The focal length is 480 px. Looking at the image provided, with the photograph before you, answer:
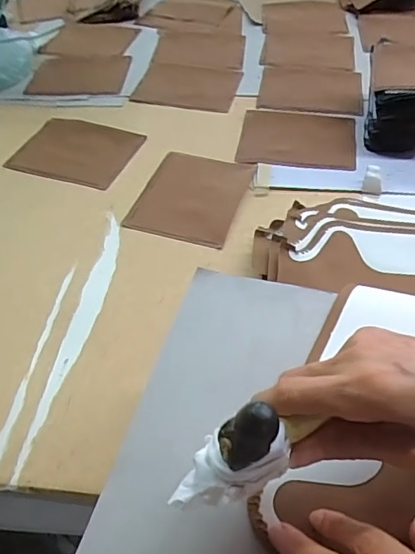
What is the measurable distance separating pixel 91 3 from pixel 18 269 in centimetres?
94.3

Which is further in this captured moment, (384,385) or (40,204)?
(40,204)

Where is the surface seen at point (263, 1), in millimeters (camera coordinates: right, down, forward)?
(137, -671, 1184)

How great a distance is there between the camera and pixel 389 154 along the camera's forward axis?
0.752 meters

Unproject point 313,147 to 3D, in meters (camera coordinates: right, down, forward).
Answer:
(0.169, -0.206, 0.771)

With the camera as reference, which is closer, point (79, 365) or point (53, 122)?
point (79, 365)

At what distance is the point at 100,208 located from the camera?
68.1 cm

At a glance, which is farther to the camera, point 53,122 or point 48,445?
point 53,122

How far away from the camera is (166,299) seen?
57.8 cm

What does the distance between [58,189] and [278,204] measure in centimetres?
32.3

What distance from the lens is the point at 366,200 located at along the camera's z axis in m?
0.677

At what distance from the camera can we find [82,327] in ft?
1.748

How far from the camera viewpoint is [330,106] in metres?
0.880

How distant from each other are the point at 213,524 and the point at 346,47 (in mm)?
1021

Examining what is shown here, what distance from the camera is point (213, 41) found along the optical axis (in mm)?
999

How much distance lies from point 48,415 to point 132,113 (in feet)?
1.898

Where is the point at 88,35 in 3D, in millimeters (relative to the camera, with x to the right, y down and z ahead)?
(-258, -522, 1046)

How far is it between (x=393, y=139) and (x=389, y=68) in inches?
4.84

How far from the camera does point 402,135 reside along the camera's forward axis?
736 mm

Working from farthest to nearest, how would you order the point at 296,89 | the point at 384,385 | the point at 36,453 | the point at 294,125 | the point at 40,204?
the point at 296,89
the point at 294,125
the point at 40,204
the point at 36,453
the point at 384,385

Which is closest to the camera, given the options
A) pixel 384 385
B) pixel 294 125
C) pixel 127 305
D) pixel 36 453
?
pixel 384 385

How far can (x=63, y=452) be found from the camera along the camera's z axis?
1.420 ft

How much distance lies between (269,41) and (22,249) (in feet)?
2.396
